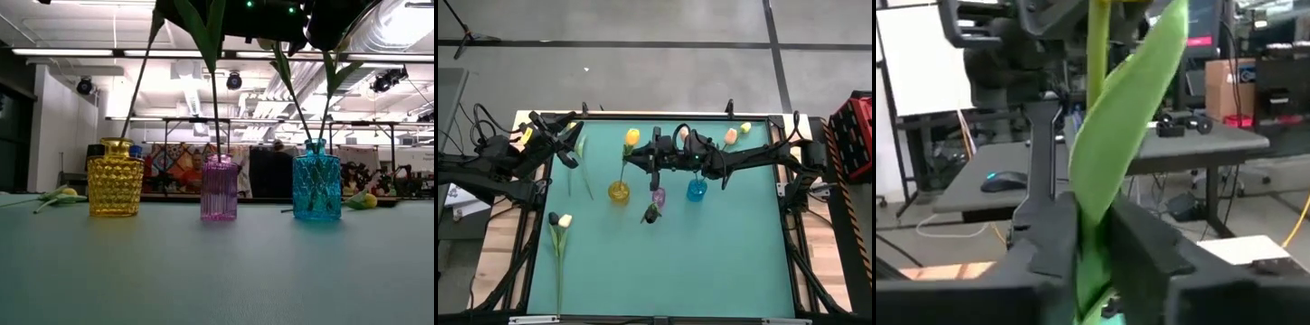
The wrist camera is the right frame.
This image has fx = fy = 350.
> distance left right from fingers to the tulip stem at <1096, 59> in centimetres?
0.2cm to the left
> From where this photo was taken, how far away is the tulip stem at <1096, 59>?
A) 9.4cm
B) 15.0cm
A
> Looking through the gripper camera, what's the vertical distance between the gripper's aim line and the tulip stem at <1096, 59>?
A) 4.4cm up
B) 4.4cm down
A
